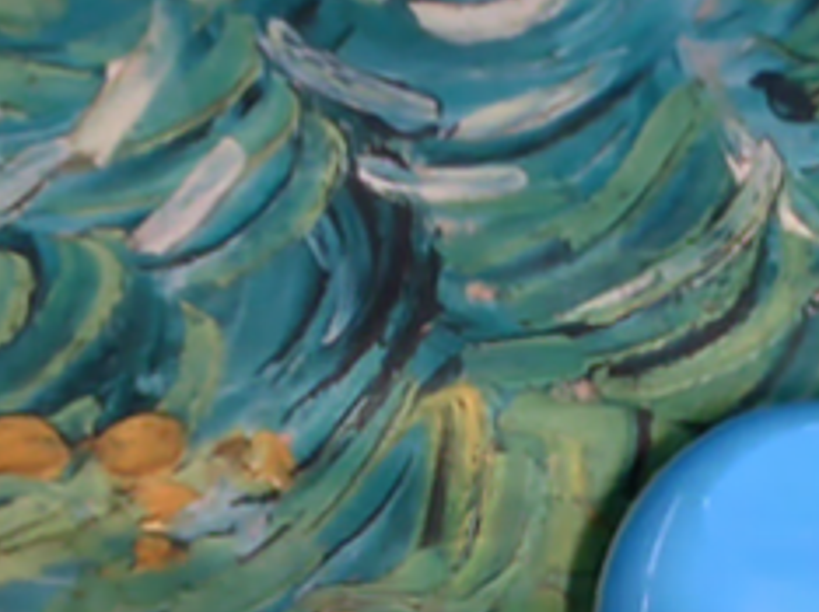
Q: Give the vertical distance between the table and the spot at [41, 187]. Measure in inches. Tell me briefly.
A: Measured up from the table, the spot at [41, 187] is at 0 in.
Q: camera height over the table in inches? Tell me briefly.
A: The lens's height over the table is 12 in.
